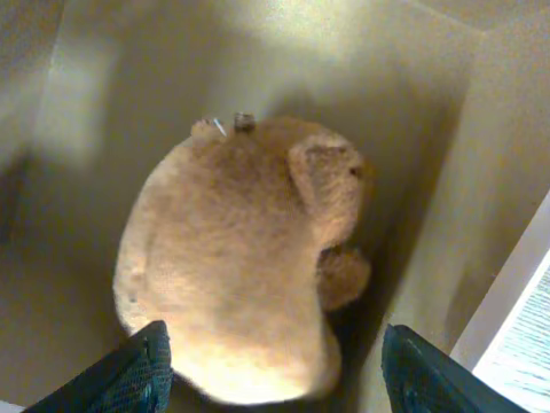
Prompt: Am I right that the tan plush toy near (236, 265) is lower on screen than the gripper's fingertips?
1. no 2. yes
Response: 1.

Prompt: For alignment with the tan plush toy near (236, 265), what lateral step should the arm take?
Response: 1.5 centimeters to the left

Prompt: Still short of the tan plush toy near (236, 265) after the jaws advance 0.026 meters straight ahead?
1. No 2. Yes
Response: 2.

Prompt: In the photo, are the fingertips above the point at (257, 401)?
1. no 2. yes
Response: 2.

